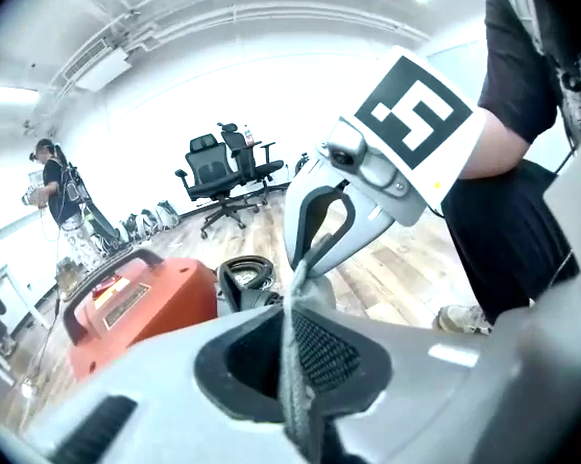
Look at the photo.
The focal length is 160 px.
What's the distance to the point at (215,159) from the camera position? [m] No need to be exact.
The depth is 1.7 metres.
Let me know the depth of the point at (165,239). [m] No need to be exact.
About 1.7 metres.
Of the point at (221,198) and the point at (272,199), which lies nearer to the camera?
I'd say the point at (221,198).
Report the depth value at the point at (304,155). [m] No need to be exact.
About 2.2 metres from the camera.
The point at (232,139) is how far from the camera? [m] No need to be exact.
The point at (232,139) sits about 1.8 metres away.
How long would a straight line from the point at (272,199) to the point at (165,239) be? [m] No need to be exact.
It's about 1.5 metres.
